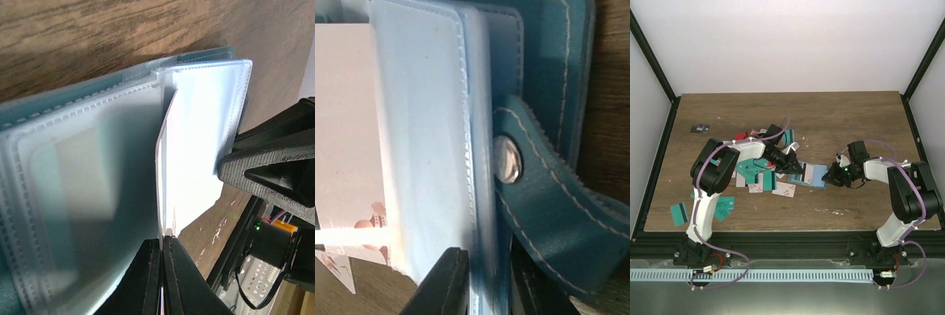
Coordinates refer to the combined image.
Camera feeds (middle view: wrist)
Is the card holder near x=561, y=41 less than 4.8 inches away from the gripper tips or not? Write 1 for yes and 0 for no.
1
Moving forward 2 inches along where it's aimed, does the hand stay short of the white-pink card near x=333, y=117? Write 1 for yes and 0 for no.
0
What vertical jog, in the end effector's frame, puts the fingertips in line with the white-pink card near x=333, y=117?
Go 1.0 inches up.
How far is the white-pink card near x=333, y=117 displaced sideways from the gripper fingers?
It comes to 2.0 inches left.
